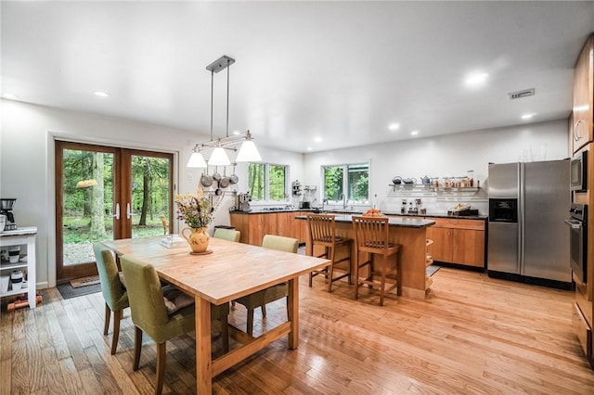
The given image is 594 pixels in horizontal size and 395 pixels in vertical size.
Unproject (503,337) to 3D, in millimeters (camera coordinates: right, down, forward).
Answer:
(1847, 1249, 2441)

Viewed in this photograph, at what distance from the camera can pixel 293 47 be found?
224 cm

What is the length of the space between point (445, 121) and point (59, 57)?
16.0ft

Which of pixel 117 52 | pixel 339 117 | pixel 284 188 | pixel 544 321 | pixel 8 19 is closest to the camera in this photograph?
pixel 8 19

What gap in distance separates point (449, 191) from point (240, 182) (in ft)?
14.0

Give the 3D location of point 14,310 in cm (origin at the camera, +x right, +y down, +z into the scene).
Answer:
(-309, 123, 298)

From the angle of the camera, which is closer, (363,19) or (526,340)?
(363,19)

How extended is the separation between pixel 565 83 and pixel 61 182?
20.8 ft

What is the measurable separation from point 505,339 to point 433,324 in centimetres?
56

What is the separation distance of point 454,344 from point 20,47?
4357 mm

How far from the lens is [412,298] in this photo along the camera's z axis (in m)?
3.36

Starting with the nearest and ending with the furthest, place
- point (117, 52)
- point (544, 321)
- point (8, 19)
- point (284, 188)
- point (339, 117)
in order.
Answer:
1. point (8, 19)
2. point (117, 52)
3. point (544, 321)
4. point (339, 117)
5. point (284, 188)

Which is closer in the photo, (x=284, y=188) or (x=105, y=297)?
(x=105, y=297)

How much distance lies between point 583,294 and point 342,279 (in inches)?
97.7

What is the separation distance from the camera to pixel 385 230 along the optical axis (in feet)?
10.1

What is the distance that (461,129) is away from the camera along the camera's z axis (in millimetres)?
4898

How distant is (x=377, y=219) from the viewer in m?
3.14

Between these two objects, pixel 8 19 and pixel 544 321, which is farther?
pixel 544 321

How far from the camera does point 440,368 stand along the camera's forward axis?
200 cm

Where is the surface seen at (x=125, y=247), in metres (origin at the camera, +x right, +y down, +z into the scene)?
(-1.70, 0.49, 2.71)

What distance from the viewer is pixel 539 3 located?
5.65ft

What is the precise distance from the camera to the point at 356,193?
6.74 m

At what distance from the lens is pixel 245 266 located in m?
2.01
